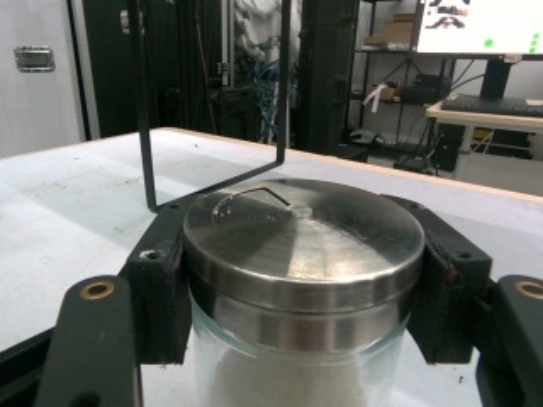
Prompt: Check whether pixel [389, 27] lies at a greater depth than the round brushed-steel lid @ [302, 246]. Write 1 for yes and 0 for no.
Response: 1

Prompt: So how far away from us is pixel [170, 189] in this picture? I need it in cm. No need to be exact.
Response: 38 centimeters

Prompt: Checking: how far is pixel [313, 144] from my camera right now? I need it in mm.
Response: 2485 millimeters

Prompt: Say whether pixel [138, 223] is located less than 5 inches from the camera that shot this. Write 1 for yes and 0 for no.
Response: 0

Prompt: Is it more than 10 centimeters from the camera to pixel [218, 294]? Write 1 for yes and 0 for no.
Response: 0

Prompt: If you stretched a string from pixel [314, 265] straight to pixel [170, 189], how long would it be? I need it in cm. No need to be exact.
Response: 33 centimeters

